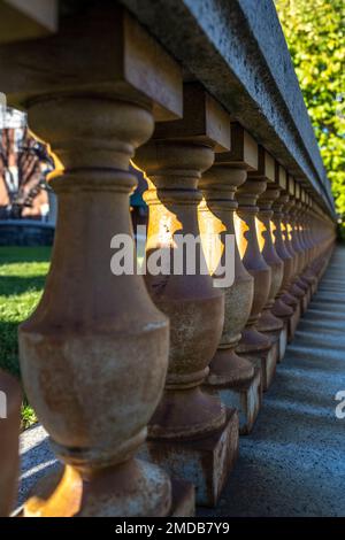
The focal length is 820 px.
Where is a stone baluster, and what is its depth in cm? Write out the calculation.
Position in the image: (89, 288)
Edge pixels: (96, 513), (102, 9)
Apparent size = √((102 - 96)² + (513 - 9)²) = 504 px
Actual size ≈ 55.0 cm
Distance from the camera = focal length · actual size / apparent size = 820 · 55.0 / 504 = 89.5 cm
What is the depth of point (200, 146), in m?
1.150
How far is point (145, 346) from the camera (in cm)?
89.3
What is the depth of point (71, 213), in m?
0.897
